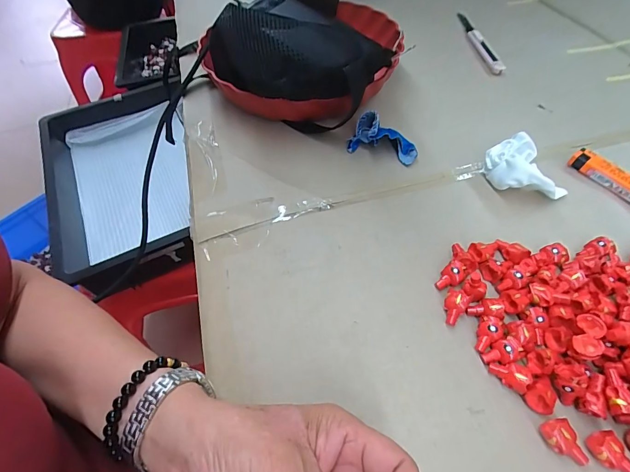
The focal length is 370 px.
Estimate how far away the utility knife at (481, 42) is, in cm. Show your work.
Edge pixels: (458, 12), (500, 74)
True size across the view ≈ 10.4 cm
Size in the image = √((500 − 458)² + (74 − 12)²) = 75 px
Distance from the camera = focal length × true size / size in the image = 370 × 10.4 / 75 = 51.3 cm
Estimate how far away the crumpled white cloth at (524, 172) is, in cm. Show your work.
Edge pixels: (513, 135), (556, 199)
True size across the view ≈ 7.0 cm
Size in the image = √((556 − 513)² + (199 − 135)²) = 77 px
Distance from the camera = focal length × true size / size in the image = 370 × 7.0 / 77 = 33.6 cm
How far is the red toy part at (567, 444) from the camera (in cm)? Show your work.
Edge pixels: (550, 419), (579, 465)
True size across the view ≈ 3.3 cm
Size in the image = √((579 − 550)² + (465 − 419)²) = 54 px
Distance from the camera = focal length × true size / size in the image = 370 × 3.3 / 54 = 22.6 cm
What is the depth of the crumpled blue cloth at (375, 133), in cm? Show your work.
Edge pixels: (348, 140), (417, 156)
True size across the view ≈ 7.2 cm
Size in the image = √((417 − 348)² + (156 − 140)²) = 71 px
Distance from the camera = focal length × true size / size in the image = 370 × 7.2 / 71 = 37.5 cm
